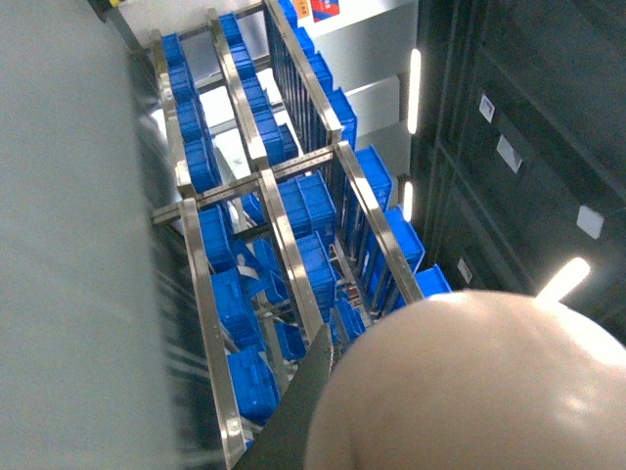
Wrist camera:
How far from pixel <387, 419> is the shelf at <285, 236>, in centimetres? Around 225 centimetres
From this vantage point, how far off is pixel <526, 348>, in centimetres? Around 7 centimetres
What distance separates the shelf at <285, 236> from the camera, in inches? Around 91 inches
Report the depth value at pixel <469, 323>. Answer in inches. Around 3 inches
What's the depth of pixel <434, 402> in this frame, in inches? Around 3 inches
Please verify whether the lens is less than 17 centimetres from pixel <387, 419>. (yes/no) Yes
